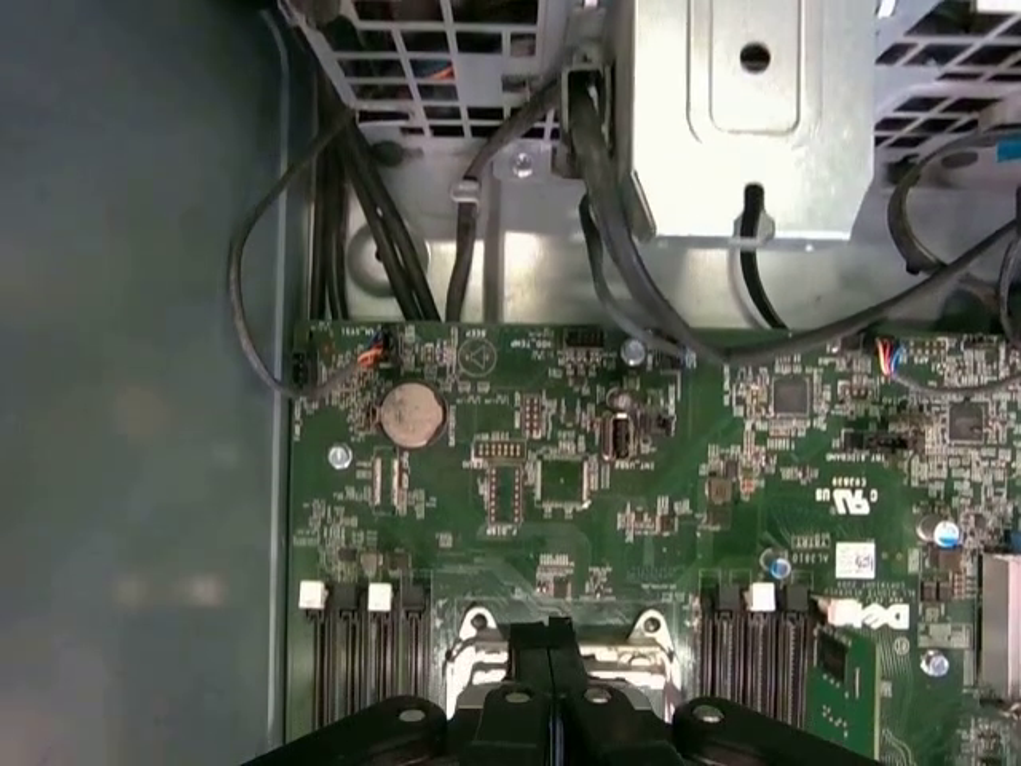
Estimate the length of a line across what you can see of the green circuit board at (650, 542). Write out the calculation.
True span: about 22.6 cm
Edge pixels: (290, 527), (982, 556)
Span in pixels = sqrt((982 - 290)^2 + (556 - 527)^2) = 693 px
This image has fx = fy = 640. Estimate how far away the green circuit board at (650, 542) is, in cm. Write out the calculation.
Distance = focal length * true span / span in pixels = 640 * 22.6 / 693 = 20.9 cm
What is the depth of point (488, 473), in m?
0.205
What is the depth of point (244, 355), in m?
0.176
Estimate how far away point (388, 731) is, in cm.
9.8
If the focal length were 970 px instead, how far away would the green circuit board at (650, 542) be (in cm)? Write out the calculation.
Distance = focal length * true span / span in pixels = 970 * 22.6 / 693 = 31.6 cm
